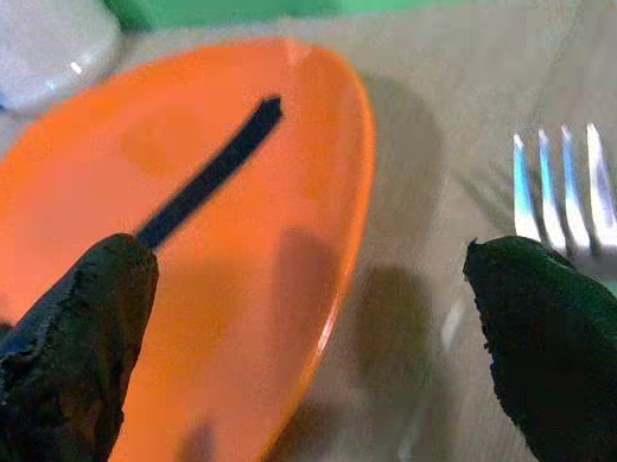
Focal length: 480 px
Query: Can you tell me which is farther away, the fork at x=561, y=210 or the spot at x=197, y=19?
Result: The spot at x=197, y=19 is further.
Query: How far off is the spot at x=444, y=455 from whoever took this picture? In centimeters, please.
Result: 11.5 cm.
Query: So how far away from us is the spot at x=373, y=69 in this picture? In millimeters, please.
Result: Close to 215 mm.
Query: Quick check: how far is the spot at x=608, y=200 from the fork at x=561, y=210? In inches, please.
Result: ~0.4 in
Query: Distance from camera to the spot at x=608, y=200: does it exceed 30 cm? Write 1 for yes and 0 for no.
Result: 0
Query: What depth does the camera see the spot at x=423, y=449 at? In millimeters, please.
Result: Depth: 118 mm.
